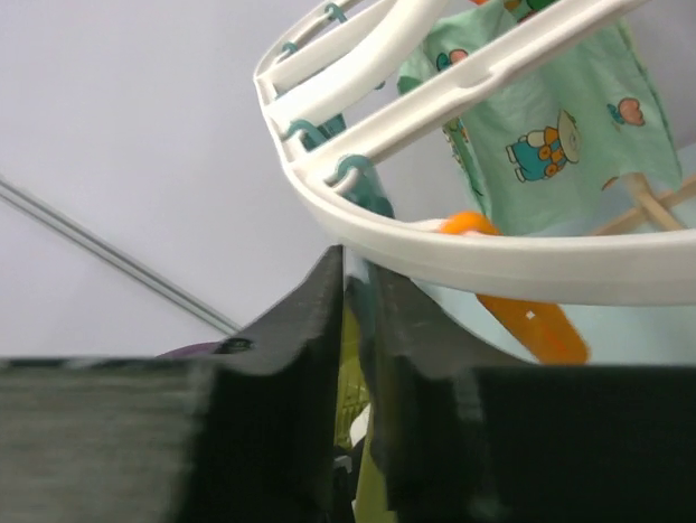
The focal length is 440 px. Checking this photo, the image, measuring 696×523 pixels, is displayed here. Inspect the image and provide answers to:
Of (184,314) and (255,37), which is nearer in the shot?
(255,37)

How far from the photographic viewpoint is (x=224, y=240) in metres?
0.79

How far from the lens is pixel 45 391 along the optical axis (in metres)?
0.04

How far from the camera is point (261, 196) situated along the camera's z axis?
2.391 feet

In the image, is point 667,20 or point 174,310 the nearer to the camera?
point 667,20

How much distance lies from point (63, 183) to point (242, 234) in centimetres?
30.8

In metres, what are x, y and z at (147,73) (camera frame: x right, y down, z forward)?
(-0.292, -0.273, 0.627)

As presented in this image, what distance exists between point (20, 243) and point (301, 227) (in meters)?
0.51

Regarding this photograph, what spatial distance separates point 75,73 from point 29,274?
16.21 inches

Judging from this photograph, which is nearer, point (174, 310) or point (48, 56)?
point (48, 56)

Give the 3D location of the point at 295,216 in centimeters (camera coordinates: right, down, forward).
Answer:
(-9.3, -8.1, 74.7)

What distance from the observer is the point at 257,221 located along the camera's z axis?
76.1cm

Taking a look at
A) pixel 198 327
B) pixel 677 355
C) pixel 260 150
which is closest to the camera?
pixel 677 355

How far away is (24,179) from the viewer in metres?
0.74

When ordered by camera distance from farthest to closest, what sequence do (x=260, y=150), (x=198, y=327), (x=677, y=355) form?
(x=198, y=327) > (x=260, y=150) > (x=677, y=355)

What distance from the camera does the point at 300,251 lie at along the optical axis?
0.79 metres

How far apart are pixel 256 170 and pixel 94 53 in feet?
0.89

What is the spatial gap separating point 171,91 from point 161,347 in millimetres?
567

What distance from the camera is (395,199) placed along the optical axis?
73.5 centimetres

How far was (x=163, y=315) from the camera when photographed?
3.024ft

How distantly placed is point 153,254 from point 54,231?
0.17 metres

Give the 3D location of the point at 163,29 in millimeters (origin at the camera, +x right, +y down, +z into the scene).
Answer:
(-254, -319, 594)

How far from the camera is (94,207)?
769 mm
